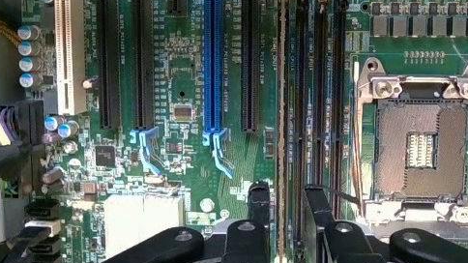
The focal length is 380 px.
> narrower than 0.02 m, the empty processor socket located at (424,142)? Answer yes or no.
No
> How far is the empty processor socket located at (424,142) to the ram located at (281,132)? Round it.
0.08 m
> What depth does the camera see the empty processor socket located at (424,142) at? Round it.
0.21 m
